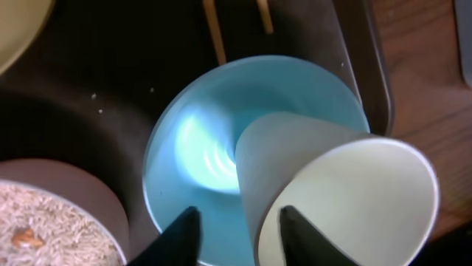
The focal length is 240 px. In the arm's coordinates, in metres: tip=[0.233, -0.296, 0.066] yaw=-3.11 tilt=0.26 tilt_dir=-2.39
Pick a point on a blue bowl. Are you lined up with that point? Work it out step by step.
Blue bowl: pixel (192, 148)
Spot straight below the gripper: (217, 160)
Gap right in the picture ≈ -0.015 m
Gap up in the picture ≈ 0.009 m
Picture right, in the arm's axes = (cos(yaw), sin(yaw)) = (cos(-3.11), sin(-3.11)) = (-1.000, -0.032)
Picture up, in the arm's axes = (-sin(yaw), cos(yaw)) = (0.032, -1.000)
Move = gap right × picture right + gap up × picture up = -0.015 × (-1.000, -0.032) + 0.009 × (0.032, -1.000) = (0.015, -0.009) m
Target = tip + move = (0.233, -0.296) + (0.015, -0.009) = (0.248, -0.305) m
Distance to move = √(0.015² + (-0.009)²) = 0.017 m
Lined up (within 0.02 m)? 0.017 < 0.02, so yes
